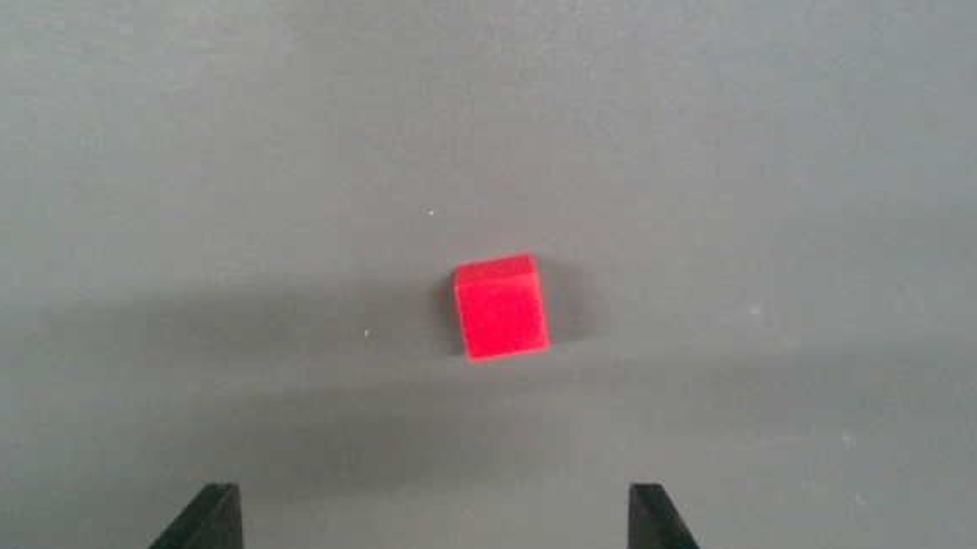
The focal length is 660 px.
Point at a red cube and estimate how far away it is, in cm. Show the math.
Pixel: (500, 306)
Edges: (492, 261), (507, 354)
Size in the image = sqrt((507 - 492)**2 + (354 - 261)**2) = 94 px
Physical size ~ 4.3 cm
Distance from the camera = focal length * physical size / size in the image = 660 * 4.3 / 94 = 30.2 cm
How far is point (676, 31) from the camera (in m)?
0.293
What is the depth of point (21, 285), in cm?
31.8
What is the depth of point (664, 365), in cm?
33.1
